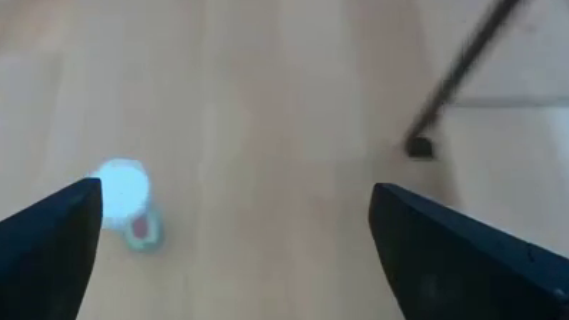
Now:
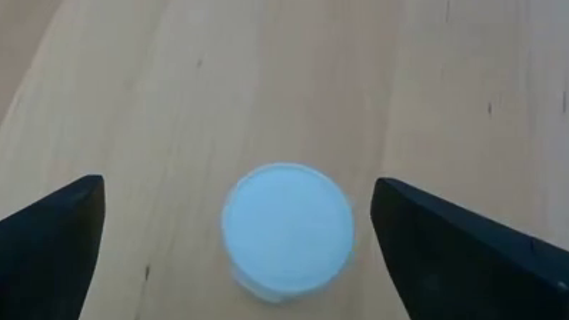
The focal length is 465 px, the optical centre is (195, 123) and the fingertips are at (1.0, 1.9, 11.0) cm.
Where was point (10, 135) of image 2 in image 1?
out of view
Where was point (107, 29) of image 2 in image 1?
[22, 108]
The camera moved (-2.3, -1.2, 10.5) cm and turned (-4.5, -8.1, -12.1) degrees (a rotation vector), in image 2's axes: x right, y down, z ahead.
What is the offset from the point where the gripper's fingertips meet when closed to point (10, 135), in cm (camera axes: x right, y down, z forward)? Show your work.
Match in image 1: out of view, so can't triangulate
Depth ≈ 17.8 cm
Right of the camera = (x - centre x) · depth / focal length = (10 - 195) · 17.8 / 465 = -7.1 cm
Down from the camera = (y - centre y) · depth / focal length = (135 - 123) · 17.8 / 465 = 0.5 cm
Offset = (right, down, depth) - fingertips = (-7.1, 0.5, 17.8) - (1.0, 1.9, 11.0) = (-8.1, -1.4, 6.8) cm
Would the fingertips close on that exact spot? no
